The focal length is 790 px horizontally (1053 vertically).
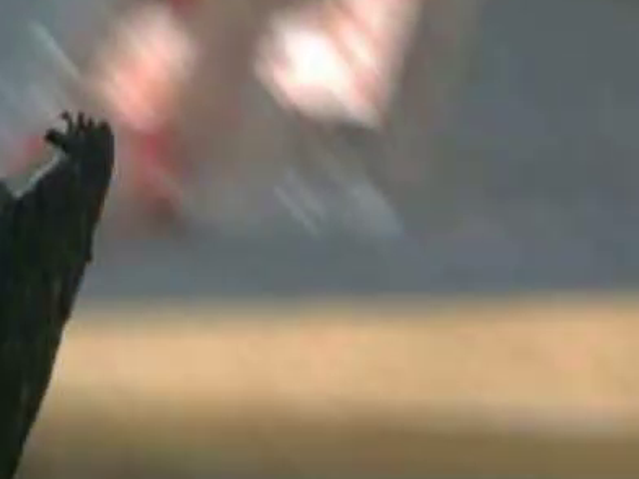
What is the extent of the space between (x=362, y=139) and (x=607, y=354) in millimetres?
133

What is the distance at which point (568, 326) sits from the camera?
24.7cm

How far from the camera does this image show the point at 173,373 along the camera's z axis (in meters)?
0.30

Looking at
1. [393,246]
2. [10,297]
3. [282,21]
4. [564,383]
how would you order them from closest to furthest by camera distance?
[10,297], [564,383], [393,246], [282,21]

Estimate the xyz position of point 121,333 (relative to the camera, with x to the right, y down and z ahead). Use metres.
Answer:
(-0.077, 0.027, 0.323)

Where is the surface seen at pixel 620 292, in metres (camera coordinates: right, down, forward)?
(0.095, 0.012, 0.246)

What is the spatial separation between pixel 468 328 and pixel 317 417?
0.06 metres

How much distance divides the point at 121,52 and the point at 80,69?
50 millimetres

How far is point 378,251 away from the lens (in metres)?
0.29

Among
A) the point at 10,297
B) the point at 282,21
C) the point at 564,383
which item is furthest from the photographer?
the point at 282,21

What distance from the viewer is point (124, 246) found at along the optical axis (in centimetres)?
35.1

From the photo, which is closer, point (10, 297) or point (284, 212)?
point (10, 297)

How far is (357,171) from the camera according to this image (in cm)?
32.3

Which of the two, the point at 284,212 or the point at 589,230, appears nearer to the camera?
the point at 589,230

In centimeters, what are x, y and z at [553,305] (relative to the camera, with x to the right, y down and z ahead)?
(7.6, 1.6, 25.4)

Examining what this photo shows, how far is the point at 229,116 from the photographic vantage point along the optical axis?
375 millimetres

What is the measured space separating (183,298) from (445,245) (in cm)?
10.6

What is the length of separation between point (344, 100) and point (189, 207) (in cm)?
7.6

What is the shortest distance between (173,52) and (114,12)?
109mm

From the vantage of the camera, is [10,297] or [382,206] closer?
[10,297]

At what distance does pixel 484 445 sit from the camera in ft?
0.81

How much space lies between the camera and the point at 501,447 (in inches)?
9.62

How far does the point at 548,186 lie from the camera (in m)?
0.28
